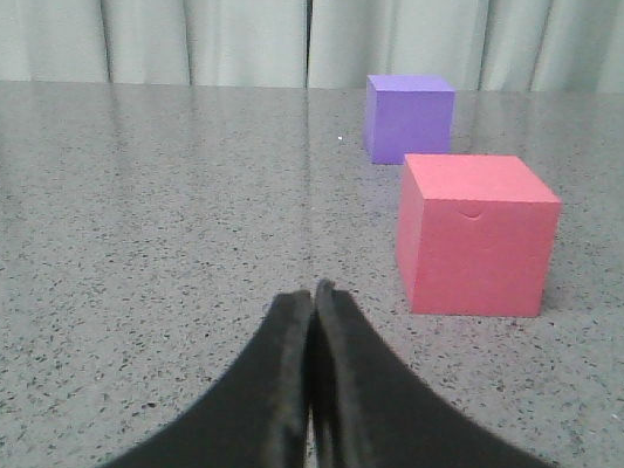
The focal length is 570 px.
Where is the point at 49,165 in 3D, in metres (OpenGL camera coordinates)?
(-0.202, 0.053, -0.443)

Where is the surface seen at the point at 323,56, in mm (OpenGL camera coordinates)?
(14, 212, -676)

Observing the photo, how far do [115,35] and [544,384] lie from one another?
0.617 metres

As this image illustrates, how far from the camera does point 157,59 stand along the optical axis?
67.7 cm

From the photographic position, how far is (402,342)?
0.837ft

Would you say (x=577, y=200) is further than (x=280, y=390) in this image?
Yes

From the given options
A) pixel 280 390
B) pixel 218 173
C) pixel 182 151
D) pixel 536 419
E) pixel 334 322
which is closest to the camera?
pixel 280 390

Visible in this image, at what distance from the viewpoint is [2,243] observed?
328 millimetres

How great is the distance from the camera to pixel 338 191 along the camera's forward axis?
1.331ft

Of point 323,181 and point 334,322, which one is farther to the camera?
point 323,181

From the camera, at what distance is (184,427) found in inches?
2.81

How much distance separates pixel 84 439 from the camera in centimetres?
20.5

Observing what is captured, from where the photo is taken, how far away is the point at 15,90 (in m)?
0.649

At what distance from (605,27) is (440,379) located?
61.3 centimetres

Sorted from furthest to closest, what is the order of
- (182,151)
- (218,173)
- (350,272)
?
1. (182,151)
2. (218,173)
3. (350,272)

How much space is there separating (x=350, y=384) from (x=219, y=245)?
25.6 cm

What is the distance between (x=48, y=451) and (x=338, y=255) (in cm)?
17.2

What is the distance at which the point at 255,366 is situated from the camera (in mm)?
88

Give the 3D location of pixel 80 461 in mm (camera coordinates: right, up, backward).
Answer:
(-76, -75, -196)

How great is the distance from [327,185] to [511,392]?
0.221 meters

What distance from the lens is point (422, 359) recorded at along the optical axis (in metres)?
0.245

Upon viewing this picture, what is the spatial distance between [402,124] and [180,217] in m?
0.188

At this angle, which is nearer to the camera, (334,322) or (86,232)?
(334,322)
